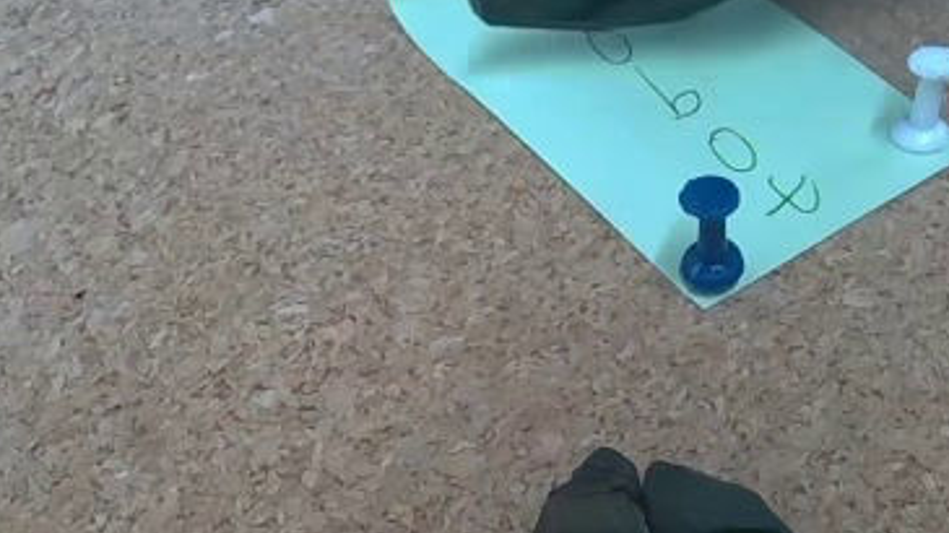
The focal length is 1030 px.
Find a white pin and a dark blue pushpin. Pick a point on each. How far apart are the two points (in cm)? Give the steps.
White pin: pixel (932, 97), depth ≈ 13.6 cm
Dark blue pushpin: pixel (708, 235), depth ≈ 12.1 cm
Difference in the image plane ≈ 3.9 cm
Depth difference = 13.6 − 12.1 = 1.5 cm
Total distance = √(difference in the image plane² + depth difference²) = √(3.9² + 1.5²) = 4.2 cm
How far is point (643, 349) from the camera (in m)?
0.12
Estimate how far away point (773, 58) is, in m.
0.15
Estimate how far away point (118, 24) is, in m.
0.16
